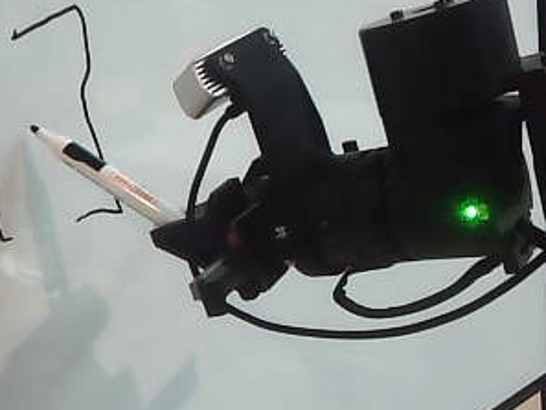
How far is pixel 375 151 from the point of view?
1.306ft

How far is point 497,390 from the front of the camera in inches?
36.12

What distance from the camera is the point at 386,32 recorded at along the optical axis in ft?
1.15

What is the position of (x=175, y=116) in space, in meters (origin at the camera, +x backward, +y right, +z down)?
(-0.595, -0.070, -0.064)

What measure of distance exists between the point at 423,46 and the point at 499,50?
29mm

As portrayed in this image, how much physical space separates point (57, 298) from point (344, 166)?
0.815 feet

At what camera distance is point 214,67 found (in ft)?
1.30

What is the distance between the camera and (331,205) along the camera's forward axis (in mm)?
398

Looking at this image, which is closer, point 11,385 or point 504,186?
point 504,186

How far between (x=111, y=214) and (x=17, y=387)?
0.434 feet

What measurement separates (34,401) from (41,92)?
20.9 cm

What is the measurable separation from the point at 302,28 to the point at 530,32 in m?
0.30

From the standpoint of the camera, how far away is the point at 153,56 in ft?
1.89

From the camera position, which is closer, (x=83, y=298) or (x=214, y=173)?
(x=83, y=298)

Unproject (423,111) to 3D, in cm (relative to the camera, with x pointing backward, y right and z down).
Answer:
(-35.3, 6.1, -3.9)

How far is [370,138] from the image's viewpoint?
28.80 inches

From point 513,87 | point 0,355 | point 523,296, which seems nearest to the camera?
point 513,87

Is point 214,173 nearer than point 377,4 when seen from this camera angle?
Yes

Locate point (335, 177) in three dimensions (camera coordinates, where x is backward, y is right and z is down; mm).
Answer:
(-400, 29, -13)

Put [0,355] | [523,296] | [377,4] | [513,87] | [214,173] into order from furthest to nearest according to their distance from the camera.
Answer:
[523,296] > [377,4] > [214,173] > [0,355] > [513,87]

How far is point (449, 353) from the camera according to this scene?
33.59 inches

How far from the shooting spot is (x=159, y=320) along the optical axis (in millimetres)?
612

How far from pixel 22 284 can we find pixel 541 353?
63.5 centimetres
